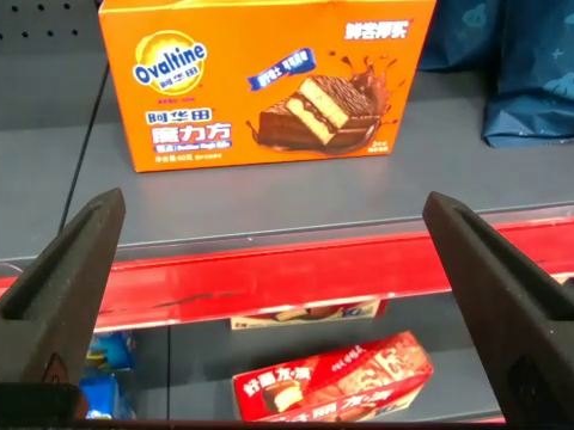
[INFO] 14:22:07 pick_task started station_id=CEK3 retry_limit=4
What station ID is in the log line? The station ID is CEK3.
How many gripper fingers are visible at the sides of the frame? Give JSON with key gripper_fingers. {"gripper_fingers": 2}
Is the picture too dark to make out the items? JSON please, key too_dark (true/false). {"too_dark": false}
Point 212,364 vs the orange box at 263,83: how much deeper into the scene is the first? approx. 36.0 centimeters
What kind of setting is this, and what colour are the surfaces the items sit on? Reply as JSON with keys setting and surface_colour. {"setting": "store shelves", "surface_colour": "grey"}
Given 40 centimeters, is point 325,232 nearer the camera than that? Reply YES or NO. YES
